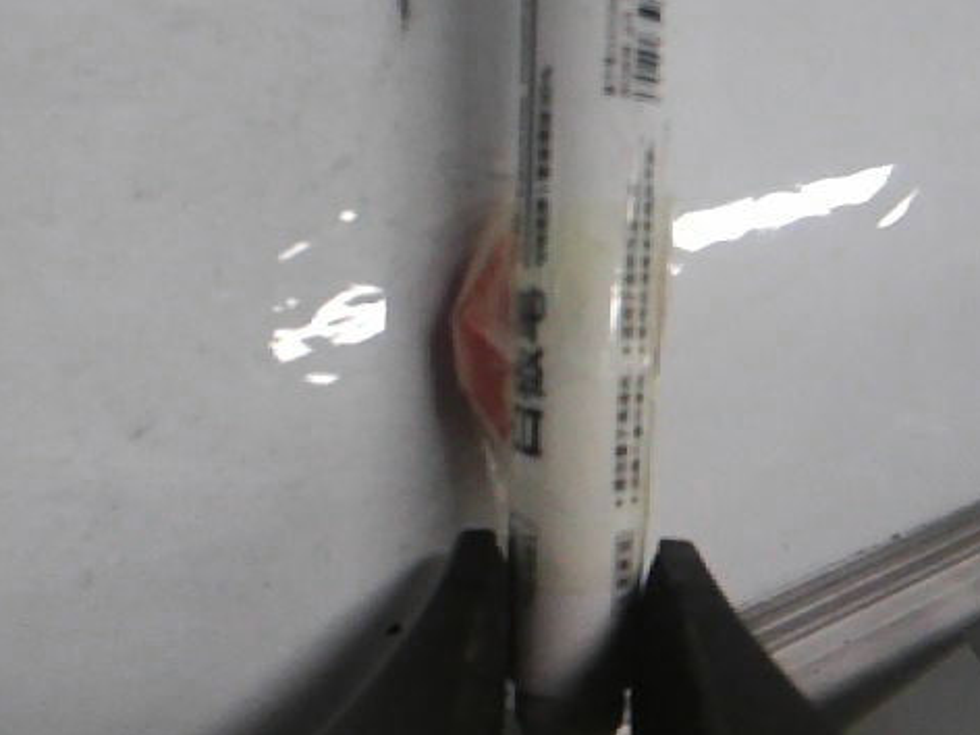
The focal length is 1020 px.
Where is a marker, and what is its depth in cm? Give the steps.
Pixel: (592, 223)
Edge pixels: (516, 357), (657, 361)
Apparent size = √((657 − 516)² + (361 − 357)²) = 141 px
True size ≈ 1.4 cm
Distance from the camera = focal length × true size / apparent size = 1020 × 1.4 / 141 = 10.1 cm
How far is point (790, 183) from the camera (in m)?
0.16
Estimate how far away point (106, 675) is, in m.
0.12
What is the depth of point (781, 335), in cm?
15.9
